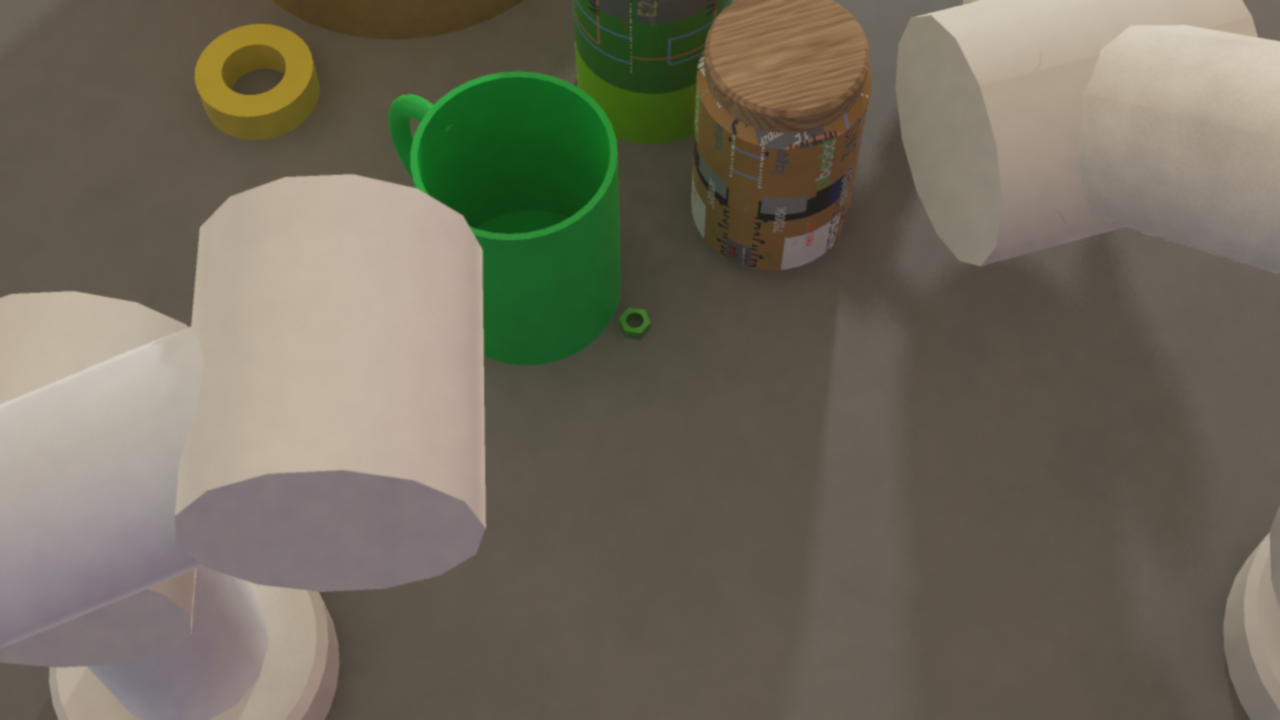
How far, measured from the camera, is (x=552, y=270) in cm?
69.0

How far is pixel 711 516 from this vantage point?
2.359ft

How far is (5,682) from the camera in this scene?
0.684 m

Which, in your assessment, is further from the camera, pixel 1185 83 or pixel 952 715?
pixel 952 715

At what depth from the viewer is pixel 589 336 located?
75.5 centimetres

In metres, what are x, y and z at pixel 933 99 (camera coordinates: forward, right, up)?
(0.638, 0.114, 0.101)

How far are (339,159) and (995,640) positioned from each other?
38.9cm

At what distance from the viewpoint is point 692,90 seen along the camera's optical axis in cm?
78.8

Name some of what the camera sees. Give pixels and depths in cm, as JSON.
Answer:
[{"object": "nut", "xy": [631, 316], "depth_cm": 76.4}]

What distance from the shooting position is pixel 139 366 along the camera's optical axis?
455 millimetres

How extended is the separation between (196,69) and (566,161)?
0.206 meters

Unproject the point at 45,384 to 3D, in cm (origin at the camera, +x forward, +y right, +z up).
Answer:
(48.9, -17.7, -0.7)

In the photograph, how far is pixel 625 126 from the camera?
0.808m

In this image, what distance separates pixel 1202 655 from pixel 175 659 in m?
0.414

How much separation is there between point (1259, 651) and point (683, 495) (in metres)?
0.245

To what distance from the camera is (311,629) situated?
658 millimetres

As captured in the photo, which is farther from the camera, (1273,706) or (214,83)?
(214,83)

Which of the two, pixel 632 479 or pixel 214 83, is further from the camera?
pixel 214 83
